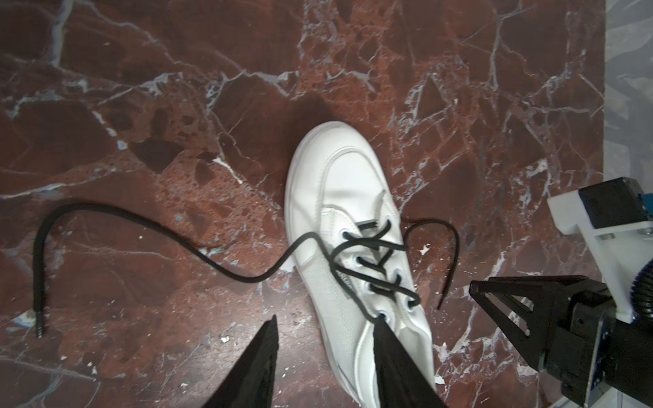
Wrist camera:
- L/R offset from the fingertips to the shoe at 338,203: right by 12 mm
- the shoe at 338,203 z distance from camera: 171 mm
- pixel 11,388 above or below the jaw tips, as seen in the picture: below
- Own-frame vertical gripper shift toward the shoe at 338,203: up
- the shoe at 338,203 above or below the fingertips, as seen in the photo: above
